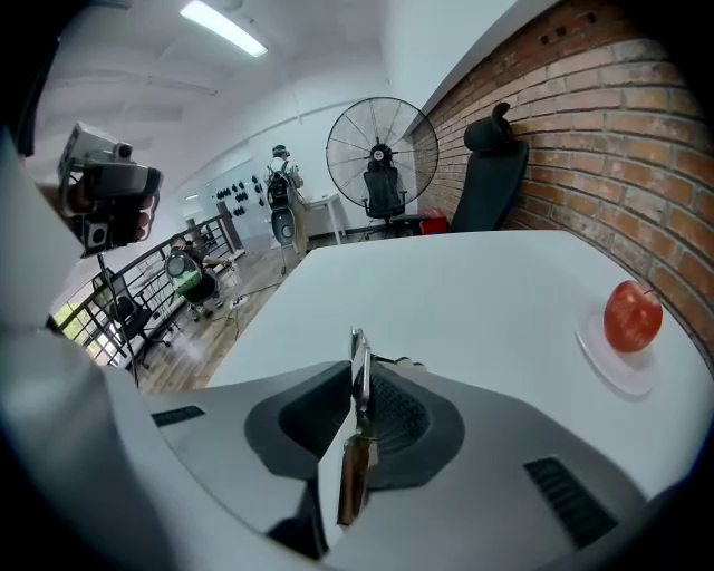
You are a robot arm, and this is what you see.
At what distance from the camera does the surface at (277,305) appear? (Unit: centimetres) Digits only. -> 28.5
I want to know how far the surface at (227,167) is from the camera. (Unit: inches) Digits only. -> 94.5
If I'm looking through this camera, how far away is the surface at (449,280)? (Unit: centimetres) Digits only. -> 25.2
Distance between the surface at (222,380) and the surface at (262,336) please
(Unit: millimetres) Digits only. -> 83
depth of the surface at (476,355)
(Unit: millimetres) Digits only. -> 144
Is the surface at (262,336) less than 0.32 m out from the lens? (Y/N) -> Y
